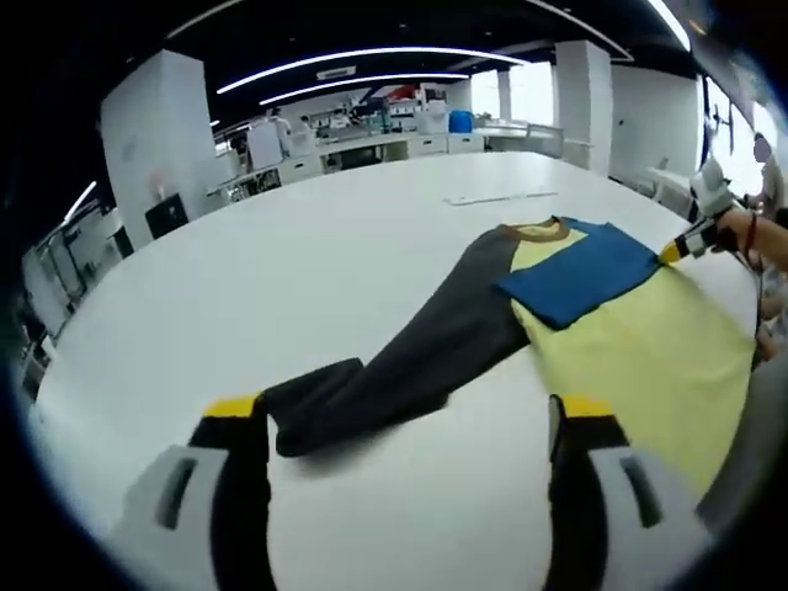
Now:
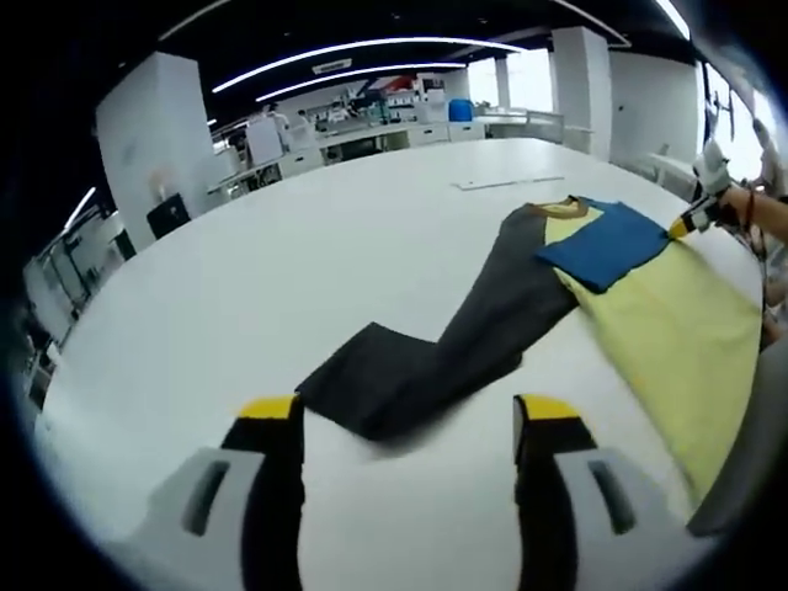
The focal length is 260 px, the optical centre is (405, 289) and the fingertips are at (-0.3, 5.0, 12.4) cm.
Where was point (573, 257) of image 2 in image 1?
[535, 289]
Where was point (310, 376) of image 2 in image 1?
[284, 383]
